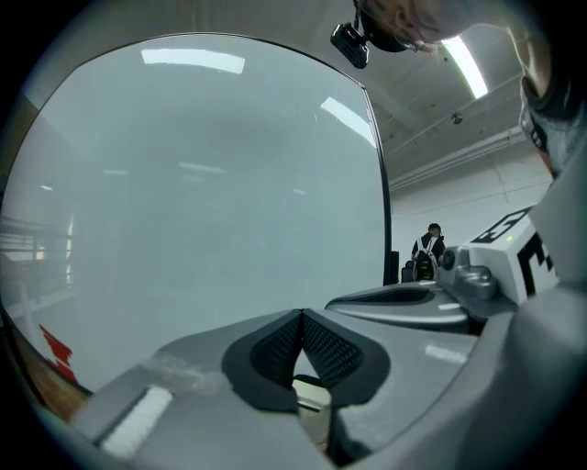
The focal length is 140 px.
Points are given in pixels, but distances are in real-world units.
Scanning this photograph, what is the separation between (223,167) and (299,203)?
0.111 meters

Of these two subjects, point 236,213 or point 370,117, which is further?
point 370,117

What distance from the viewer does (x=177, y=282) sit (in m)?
0.129

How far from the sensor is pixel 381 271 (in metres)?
0.249

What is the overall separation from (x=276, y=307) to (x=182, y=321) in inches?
4.88

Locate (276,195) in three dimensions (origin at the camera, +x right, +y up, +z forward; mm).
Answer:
(-24, 53, 177)

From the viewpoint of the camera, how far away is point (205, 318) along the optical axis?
0.455 feet

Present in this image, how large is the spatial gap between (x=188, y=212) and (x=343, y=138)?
0.919 feet

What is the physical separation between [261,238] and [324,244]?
0.300ft

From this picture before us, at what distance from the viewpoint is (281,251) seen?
0.178 metres

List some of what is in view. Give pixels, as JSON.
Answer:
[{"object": "person", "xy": [429, 250]}]

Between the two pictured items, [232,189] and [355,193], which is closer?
[232,189]

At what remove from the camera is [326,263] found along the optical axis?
0.203 metres

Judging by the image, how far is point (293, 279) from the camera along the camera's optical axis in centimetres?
18.3

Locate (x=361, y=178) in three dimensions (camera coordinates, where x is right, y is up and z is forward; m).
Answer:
(0.124, 0.108, 0.232)

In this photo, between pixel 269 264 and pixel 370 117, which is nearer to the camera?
pixel 269 264

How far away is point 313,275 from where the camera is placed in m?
0.195

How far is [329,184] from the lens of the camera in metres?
0.208
